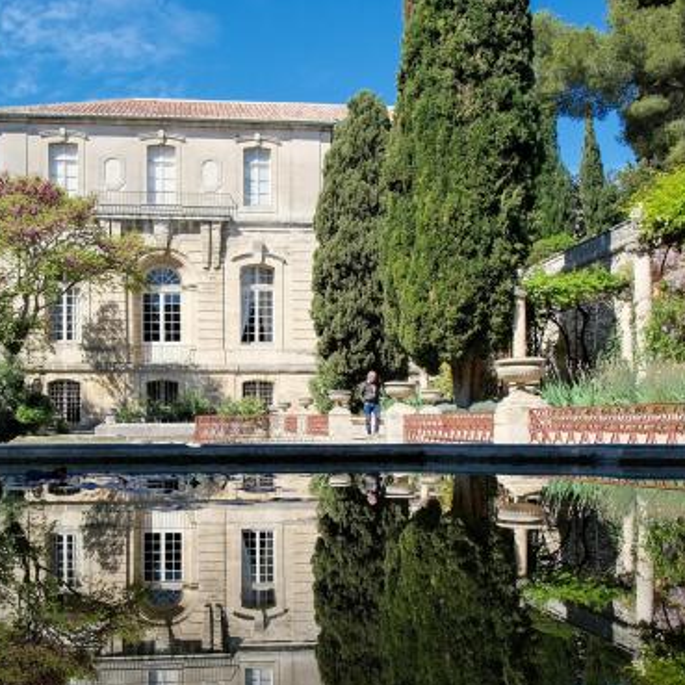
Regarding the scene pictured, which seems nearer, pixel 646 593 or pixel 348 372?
pixel 646 593

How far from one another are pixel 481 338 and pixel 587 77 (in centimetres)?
1434

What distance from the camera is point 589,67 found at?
97.8ft

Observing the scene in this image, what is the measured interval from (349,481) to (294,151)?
23.3 metres

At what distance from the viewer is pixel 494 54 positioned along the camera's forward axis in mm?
18832

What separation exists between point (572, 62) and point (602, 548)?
2781 centimetres

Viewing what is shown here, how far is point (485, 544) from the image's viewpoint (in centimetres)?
463

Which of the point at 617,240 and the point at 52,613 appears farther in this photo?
the point at 617,240

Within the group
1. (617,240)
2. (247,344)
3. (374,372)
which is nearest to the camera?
(617,240)

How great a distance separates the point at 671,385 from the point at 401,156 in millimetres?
8348

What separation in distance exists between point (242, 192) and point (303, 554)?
27481 mm

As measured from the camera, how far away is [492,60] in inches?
742

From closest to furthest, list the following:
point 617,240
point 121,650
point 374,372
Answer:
point 121,650 < point 617,240 < point 374,372

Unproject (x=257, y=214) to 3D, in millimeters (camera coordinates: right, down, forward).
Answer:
(-2798, -4131, 31003)

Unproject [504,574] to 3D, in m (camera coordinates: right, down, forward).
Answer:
(0.66, 0.95, 3.79)

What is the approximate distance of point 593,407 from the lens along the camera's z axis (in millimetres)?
13345

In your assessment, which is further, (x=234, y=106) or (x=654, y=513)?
(x=234, y=106)

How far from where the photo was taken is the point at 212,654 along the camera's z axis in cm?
258

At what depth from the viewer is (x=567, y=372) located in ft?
71.6

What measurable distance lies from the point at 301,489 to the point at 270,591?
4.82 m

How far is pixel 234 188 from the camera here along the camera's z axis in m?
31.1

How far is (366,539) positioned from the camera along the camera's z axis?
4.87 m

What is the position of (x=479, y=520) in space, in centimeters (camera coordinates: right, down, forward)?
(84, 109, 571)
